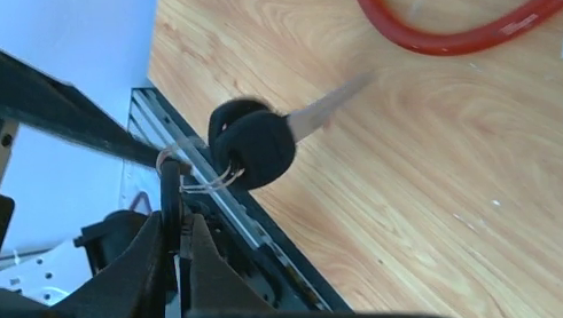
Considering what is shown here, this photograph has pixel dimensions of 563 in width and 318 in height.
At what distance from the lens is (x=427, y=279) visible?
0.33m

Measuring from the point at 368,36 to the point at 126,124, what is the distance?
49.8cm

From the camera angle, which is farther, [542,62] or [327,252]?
[327,252]

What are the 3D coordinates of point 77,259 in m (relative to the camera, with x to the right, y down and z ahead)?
(-0.187, 0.092, 0.428)

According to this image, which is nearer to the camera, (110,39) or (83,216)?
(110,39)

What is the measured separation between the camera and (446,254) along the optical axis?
31.9cm

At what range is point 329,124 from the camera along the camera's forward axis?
15.34 inches

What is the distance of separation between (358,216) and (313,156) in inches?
2.51

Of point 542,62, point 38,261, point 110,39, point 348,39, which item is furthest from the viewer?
point 110,39

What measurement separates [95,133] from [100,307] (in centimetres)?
9.4

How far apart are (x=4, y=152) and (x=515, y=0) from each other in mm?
259

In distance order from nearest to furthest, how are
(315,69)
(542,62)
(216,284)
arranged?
(216,284)
(542,62)
(315,69)

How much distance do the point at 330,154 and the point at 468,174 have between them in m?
0.11

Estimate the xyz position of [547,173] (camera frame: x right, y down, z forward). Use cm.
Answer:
(13.0, 0.7, 26.9)

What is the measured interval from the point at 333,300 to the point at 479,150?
0.594ft

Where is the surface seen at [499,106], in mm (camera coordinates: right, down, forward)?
(114, -28, 284)

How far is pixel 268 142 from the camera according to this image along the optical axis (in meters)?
0.15

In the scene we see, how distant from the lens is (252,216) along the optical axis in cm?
49.7

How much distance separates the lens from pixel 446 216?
0.32 m

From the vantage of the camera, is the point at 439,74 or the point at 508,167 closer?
the point at 508,167

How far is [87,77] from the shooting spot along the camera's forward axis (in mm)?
664

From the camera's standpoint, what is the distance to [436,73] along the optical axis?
1.025 ft

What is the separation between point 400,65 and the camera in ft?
1.09
